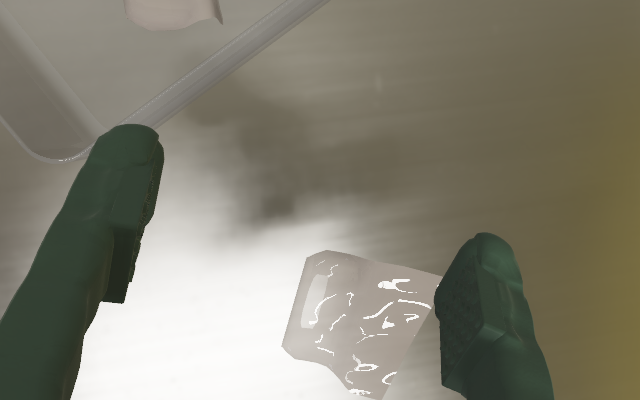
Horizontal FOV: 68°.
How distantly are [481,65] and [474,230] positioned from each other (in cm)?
7.7

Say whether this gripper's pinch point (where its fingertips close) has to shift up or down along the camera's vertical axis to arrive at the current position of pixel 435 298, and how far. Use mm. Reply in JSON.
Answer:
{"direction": "down", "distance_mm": 22}

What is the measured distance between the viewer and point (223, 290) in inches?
8.30

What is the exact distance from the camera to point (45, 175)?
19.8 centimetres

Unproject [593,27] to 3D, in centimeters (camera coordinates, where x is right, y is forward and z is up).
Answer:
(13.0, 22.3, 8.2)

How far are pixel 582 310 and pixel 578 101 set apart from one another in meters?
0.102

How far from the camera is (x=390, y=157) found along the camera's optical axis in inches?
8.50

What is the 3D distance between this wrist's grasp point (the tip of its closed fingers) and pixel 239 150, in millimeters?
84

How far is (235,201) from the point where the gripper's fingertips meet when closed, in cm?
8.1

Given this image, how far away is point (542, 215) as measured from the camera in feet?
0.745

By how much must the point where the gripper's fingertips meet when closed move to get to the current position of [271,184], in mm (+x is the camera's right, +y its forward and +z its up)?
(-19, 75, 14)

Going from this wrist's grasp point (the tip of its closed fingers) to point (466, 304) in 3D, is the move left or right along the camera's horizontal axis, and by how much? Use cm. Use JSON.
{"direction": "right", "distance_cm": 4.0}

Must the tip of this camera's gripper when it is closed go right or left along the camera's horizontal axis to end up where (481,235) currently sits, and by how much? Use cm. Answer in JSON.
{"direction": "right", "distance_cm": 4.8}

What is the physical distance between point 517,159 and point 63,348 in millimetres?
207

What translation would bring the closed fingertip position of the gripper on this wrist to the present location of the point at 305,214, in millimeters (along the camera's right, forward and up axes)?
(-4, 77, 1)

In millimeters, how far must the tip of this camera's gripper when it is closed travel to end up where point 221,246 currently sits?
85

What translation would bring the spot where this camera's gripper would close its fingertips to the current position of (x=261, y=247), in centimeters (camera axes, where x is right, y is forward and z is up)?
(-2.4, 7.6, -1.4)

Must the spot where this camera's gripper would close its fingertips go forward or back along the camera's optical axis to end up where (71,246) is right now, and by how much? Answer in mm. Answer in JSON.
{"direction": "back", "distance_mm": 51}

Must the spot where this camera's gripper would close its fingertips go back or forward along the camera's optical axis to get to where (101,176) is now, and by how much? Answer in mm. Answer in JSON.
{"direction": "back", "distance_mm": 31}

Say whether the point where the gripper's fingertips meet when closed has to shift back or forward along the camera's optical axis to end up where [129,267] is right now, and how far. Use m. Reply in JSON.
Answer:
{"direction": "back", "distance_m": 0.038}
